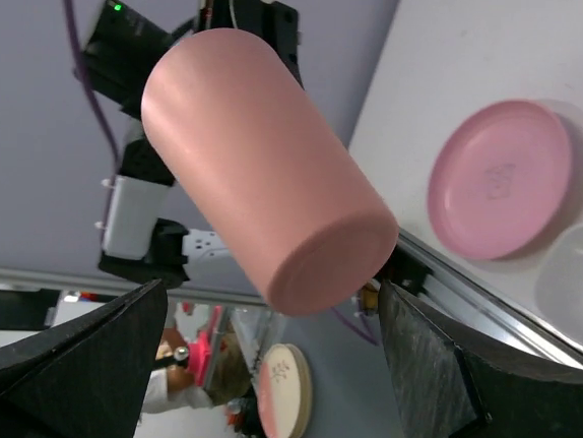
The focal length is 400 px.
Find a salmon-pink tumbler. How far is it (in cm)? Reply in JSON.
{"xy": [249, 146], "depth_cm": 15.7}
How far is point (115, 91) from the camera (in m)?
0.330
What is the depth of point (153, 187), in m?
0.444
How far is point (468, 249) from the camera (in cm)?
50.3
